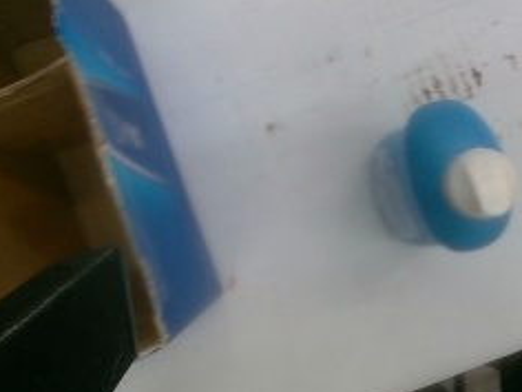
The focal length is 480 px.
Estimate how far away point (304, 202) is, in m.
0.410
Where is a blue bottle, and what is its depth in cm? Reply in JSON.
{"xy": [443, 167], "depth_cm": 23.5}
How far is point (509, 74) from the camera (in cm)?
40.8
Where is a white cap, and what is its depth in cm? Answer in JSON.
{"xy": [481, 173], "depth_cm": 21.7}
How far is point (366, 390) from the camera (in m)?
0.423
